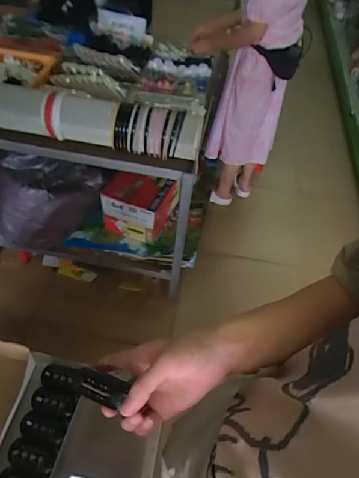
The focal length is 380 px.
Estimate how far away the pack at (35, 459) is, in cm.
63.8
